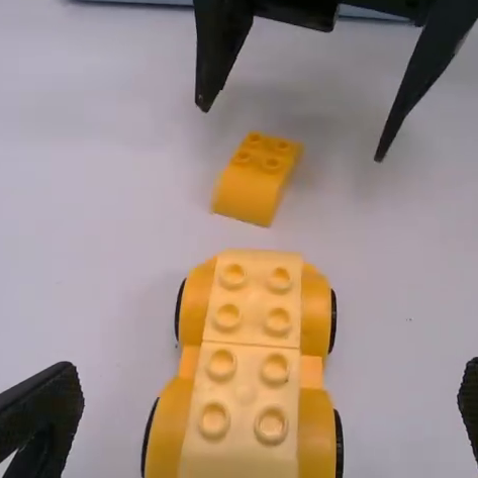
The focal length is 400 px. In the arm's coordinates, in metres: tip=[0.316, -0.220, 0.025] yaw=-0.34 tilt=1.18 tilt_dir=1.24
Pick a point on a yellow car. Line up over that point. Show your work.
Yellow car: pixel (250, 342)
Where the gripper would land: (273, 414)
Offset right in the picture ≈ -0.007 m
Offset up in the picture ≈ 0.023 m
Picture right, in the arm's axes = (cos(yaw), sin(yaw)) = (cos(-0.34), sin(-0.34)) = (0.943, -0.333)
Picture up, in the arm's axes = (-sin(yaw), cos(yaw)) = (0.333, 0.943)
Move = offset right × picture right + offset up × picture up = -0.007 × (0.943, -0.333) + 0.023 × (0.333, 0.943) = (0.001, 0.024) m
Target = tip + move = (0.316, -0.220) + (0.001, 0.024) = (0.317, -0.196) m
Length of the move = √(0.001² + 0.024²) = 0.024 m
Already lined up (within 0.02 m)? 0.024 ≥ 0.02, so no
